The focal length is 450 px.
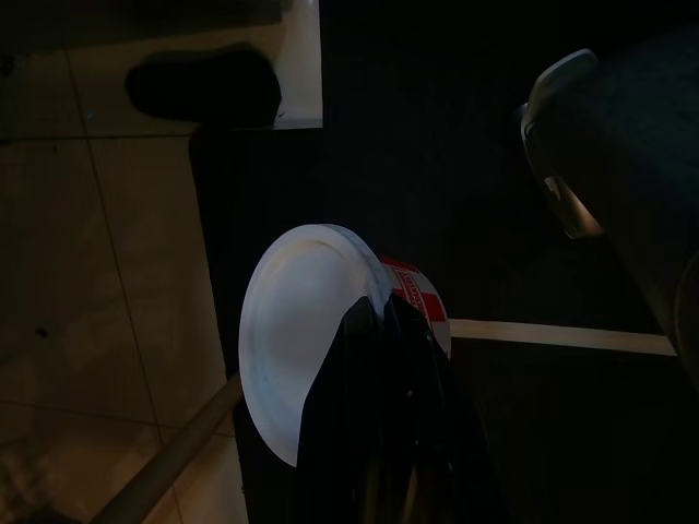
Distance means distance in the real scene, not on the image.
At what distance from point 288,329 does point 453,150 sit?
1.402 ft

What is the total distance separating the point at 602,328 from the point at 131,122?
2.178 feet

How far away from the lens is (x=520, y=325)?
0.563m

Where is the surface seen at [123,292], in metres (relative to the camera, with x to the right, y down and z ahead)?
(-0.369, 0.050, 0.714)

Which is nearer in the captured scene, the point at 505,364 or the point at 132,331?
the point at 505,364

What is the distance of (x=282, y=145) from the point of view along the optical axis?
56.2 cm

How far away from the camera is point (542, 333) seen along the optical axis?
1.838ft

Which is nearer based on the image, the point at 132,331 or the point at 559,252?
the point at 559,252

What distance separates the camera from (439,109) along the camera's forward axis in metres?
0.513

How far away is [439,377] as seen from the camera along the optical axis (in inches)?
3.01

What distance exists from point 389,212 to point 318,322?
1.405 ft

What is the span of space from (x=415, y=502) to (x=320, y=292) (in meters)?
0.081

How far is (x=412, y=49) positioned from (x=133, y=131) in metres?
0.384

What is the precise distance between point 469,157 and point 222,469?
647mm

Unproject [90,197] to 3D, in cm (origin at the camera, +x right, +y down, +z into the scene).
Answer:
(-39.2, -9.5, 66.0)

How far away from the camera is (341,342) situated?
8.4 cm

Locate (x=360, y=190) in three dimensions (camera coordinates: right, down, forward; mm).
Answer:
(10, -89, 561)

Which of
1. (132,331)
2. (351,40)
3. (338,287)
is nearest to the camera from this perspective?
(338,287)

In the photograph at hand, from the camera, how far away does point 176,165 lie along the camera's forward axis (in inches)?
23.79

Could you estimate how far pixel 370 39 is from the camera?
19.92 inches

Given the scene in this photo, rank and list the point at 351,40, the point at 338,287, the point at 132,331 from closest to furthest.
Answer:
the point at 338,287, the point at 351,40, the point at 132,331

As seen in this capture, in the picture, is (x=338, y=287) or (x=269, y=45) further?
(x=269, y=45)

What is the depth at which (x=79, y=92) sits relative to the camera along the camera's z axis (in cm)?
60.2
